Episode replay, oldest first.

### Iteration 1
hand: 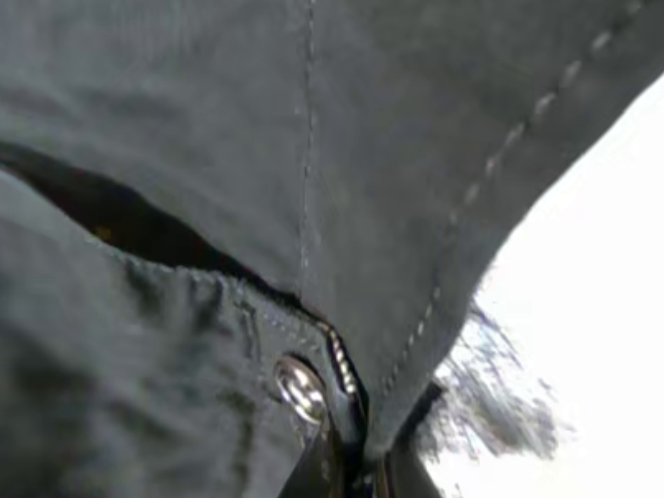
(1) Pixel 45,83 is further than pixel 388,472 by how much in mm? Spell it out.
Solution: sixty-seven millimetres
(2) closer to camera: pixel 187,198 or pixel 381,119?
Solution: pixel 381,119
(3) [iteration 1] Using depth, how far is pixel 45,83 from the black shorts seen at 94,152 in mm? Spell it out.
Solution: twenty-one millimetres
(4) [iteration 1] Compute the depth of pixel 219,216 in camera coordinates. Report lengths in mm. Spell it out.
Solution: one hundred twenty-six millimetres

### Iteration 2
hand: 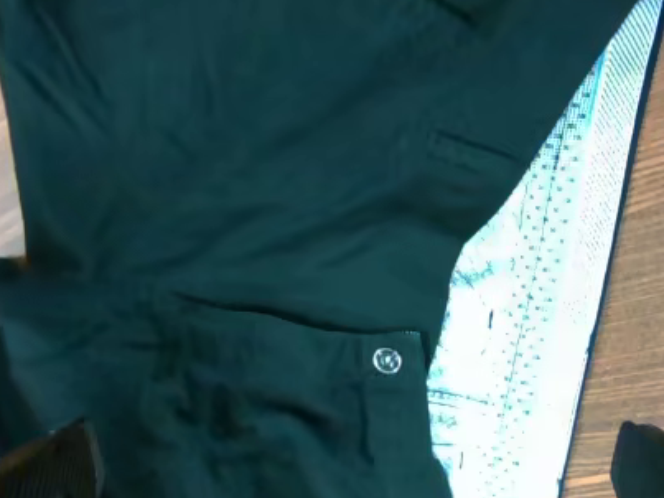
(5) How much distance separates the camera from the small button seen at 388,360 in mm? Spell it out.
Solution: two hundred ninety-seven millimetres
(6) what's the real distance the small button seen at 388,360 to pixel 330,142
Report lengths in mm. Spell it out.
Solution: one hundred twenty-six millimetres
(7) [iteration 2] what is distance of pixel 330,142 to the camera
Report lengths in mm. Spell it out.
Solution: three hundred millimetres
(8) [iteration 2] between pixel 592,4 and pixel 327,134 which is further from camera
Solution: pixel 327,134
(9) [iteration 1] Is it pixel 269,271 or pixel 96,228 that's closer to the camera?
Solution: pixel 269,271
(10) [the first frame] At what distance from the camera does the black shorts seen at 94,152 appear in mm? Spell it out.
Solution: one hundred thirty-nine millimetres
